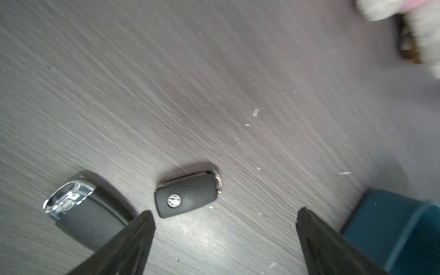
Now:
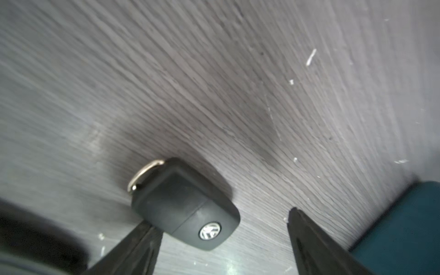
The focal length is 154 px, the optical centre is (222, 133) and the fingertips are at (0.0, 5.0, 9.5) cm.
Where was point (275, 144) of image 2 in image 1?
[243, 158]
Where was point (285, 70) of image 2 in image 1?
[242, 119]
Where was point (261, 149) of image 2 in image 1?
[235, 162]
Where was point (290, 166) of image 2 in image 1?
[256, 173]
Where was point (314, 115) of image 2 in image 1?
[265, 141]
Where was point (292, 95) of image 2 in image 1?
[249, 131]
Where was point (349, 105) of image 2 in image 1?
[286, 134]
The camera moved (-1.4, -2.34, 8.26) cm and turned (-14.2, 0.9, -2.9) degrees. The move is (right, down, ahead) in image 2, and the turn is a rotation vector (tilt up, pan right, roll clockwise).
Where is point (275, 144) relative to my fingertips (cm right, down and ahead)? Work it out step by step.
In image 1: (243, 158)
Lens distortion: small
Without the rotation = (243, 158) rotated by (14.2, -0.9, 2.9) degrees = (240, 121)
Disparity in x = 240 - 275 = -35 px
Pixels from centre = 240 - 222 = 18 px
Depth = (focal length * move right - pixels from centre * move ahead) / disparity = (154 * (-1.4) - 18 * 8.26) / (-35) = (-215.6 - 148.68) / (-35) = -364.28 / (-35) = 10.4 cm
Right of the camera = (x - centre x) * depth / focal length = (275 - 222) * 10.4 / 154 = 3.6 cm
Down from the camera = (y - centre y) * depth / focal length = (144 - 133) * 10.4 / 154 = 0.7 cm
From the fingertips = (right, down, depth) - fingertips = (3.6, 0.7, 10.4) - (0.0, 5.0, 9.5) = (3.6, -4.3, 0.9) cm
If I closed now, would that point be between the fingertips? no
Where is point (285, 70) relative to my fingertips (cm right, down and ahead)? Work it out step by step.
In image 1: (242, 119)
Lens distortion: small
Without the rotation = (242, 119) rotated by (14.2, -0.9, 2.9) degrees = (242, 80)
Disparity in x = 242 - 285 = -43 px
Pixels from centre = 242 - 222 = 20 px
Depth = (focal length * move right - pixels from centre * move ahead) / disparity = (154 * (-1.4) - 20 * 8.26) / (-43) = (-215.6 - 165.2) / (-43) = -380.8 / (-43) = 8.9 cm
Right of the camera ~ 3.6 cm
Down from the camera ~ -3.4 cm
From the fingertips = (right, down, depth) - fingertips = (3.6, -3.4, 8.9) - (0.0, 5.0, 9.5) = (3.6, -8.4, -0.6) cm
If I closed now, would that point be between the fingertips? no
